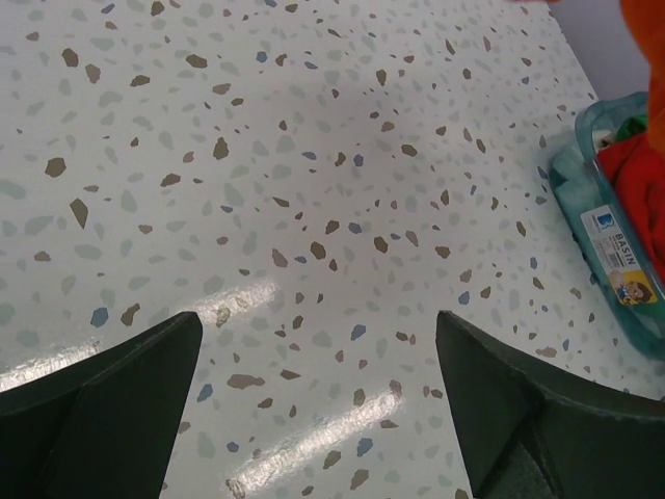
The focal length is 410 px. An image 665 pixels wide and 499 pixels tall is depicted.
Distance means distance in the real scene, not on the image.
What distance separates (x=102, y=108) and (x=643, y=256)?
0.580 m

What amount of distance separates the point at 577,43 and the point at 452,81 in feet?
1.090

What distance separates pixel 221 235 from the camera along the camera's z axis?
14.74 inches

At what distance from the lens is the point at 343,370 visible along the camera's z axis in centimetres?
37.8

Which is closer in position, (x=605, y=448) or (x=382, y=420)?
(x=605, y=448)

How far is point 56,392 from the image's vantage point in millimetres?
76

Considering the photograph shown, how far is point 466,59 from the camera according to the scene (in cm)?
56.6

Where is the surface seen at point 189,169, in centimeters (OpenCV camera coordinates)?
(-14.1, -7.8, 38.1)

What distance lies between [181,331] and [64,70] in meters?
0.365

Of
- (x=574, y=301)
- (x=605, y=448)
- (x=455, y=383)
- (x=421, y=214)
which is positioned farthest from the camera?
(x=574, y=301)

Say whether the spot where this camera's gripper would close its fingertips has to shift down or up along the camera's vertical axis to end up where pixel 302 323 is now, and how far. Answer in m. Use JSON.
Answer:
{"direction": "down", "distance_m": 0.042}

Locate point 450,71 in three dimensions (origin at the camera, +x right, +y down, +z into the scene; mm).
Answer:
(151, -247, 548)

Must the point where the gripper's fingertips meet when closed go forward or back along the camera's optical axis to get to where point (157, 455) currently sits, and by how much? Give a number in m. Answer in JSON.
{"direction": "back", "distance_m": 0.037}

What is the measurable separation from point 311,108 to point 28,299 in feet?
1.047

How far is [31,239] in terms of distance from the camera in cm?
31.9

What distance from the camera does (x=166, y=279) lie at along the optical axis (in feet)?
1.137

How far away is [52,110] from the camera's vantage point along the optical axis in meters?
0.352

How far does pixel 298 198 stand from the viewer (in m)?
0.413

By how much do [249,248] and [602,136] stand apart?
46.5cm

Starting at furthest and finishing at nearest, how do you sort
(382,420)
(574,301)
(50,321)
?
(574,301)
(382,420)
(50,321)

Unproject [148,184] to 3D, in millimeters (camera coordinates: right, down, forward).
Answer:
(-173, -62, 363)

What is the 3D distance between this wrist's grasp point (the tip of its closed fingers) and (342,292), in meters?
0.252

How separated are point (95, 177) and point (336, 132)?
0.243 m

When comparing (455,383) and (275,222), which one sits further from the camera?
(275,222)

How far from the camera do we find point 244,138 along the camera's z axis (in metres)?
0.410

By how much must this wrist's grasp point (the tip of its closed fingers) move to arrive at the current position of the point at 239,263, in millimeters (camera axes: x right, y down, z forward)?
(-83, -15, 224)

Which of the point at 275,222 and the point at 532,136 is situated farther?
the point at 532,136
